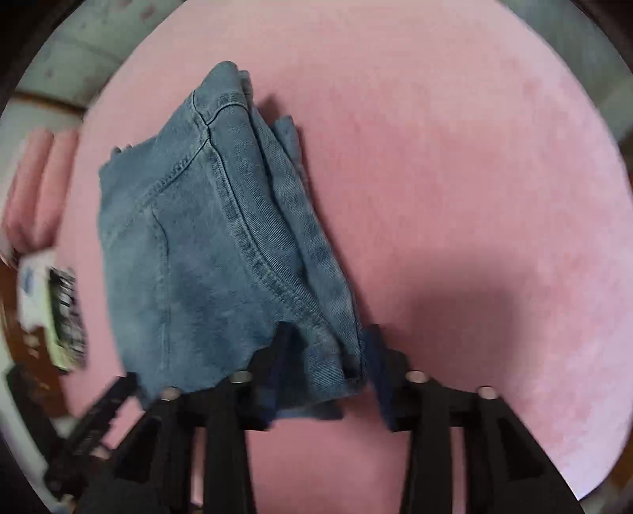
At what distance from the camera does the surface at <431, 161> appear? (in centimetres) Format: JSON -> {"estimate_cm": 11.2}
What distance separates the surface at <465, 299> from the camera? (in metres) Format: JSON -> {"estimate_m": 0.106}
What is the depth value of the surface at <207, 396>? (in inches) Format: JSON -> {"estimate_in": 2.5}
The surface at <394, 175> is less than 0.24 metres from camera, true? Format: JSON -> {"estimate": true}
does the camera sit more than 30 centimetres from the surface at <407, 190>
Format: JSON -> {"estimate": false}
